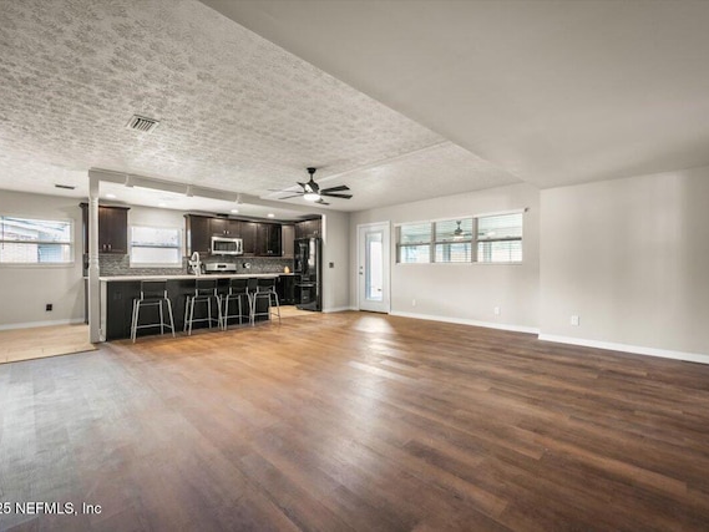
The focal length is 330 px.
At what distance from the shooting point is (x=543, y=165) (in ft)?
12.7

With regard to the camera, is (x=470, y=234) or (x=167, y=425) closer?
(x=167, y=425)

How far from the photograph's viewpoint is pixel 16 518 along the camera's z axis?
5.15 feet

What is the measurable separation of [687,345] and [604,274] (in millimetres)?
1189

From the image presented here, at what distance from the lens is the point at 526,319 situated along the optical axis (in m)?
5.71

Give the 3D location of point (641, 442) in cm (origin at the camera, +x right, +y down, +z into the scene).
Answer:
(190, 117, 215)

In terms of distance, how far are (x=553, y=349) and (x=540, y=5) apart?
431 centimetres

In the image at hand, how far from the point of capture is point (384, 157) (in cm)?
439

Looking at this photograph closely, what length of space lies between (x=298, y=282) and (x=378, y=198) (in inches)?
145

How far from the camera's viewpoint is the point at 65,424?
2523 mm

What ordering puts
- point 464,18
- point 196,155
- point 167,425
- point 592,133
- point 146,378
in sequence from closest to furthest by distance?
point 464,18
point 167,425
point 592,133
point 146,378
point 196,155

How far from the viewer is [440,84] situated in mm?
2158

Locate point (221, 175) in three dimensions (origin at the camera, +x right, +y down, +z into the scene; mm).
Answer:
(-2147, -1472, 5423)

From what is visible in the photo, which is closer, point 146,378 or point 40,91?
point 40,91

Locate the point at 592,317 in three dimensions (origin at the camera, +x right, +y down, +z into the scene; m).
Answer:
(3.41, 0.73, 4.66)

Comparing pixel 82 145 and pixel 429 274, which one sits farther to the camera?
pixel 429 274

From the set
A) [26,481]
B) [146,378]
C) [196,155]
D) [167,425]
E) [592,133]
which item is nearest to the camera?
[26,481]

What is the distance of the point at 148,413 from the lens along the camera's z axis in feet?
8.83

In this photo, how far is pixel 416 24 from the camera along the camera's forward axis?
161 centimetres

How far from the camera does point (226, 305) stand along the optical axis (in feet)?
20.6

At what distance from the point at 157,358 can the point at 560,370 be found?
4.81 m

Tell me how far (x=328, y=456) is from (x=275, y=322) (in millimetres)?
5198

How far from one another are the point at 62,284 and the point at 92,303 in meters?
2.92
